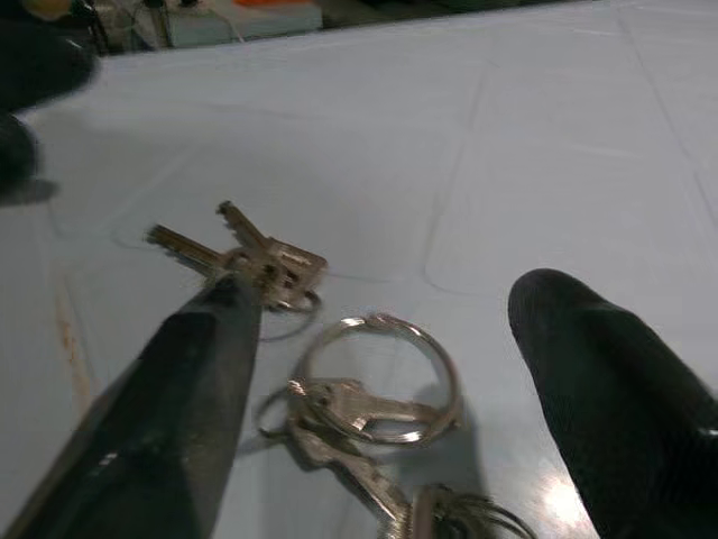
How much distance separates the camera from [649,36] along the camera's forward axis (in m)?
0.357

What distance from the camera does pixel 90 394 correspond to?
4.21 inches

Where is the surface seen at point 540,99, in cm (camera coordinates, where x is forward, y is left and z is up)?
(25.3, -10.2, 9.1)

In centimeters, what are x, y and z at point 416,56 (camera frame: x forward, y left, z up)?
(28.5, -3.6, 12.9)

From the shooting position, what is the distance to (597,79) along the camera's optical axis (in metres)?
0.283

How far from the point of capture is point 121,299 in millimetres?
129

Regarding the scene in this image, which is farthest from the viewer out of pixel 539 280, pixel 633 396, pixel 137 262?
pixel 137 262

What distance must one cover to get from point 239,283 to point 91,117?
152mm

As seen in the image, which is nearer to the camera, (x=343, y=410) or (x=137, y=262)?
(x=343, y=410)

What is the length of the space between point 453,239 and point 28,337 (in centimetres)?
13.0

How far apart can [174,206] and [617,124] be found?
0.732ft

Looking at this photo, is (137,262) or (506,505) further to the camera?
(137,262)

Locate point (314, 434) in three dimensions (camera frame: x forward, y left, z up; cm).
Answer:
(10.4, 1.0, -4.0)

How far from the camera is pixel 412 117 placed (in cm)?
22.5

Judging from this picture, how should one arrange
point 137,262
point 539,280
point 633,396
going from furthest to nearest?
point 137,262 > point 539,280 > point 633,396

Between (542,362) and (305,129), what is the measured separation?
0.156 metres

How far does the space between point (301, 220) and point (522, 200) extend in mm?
89

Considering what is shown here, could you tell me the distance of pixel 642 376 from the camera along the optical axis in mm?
63

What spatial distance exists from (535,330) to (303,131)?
0.149m

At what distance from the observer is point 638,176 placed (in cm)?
20.1

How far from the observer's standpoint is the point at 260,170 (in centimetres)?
18.2

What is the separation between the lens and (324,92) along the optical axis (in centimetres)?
23.6
